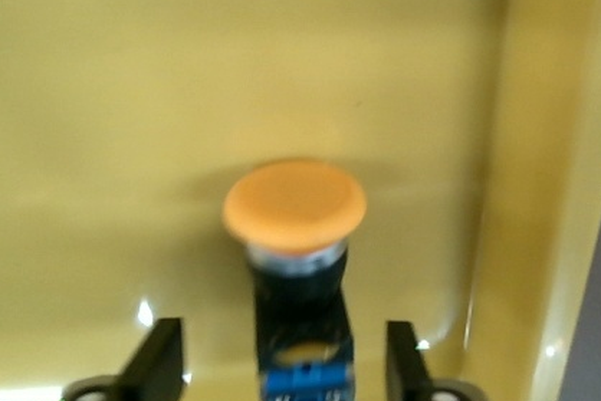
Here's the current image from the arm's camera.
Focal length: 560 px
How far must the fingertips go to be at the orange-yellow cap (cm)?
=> roughly 4.4 cm
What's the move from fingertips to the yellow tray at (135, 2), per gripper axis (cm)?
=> left by 3.9 cm, up by 9.9 cm, back by 0.7 cm
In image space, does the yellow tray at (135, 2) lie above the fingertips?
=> yes
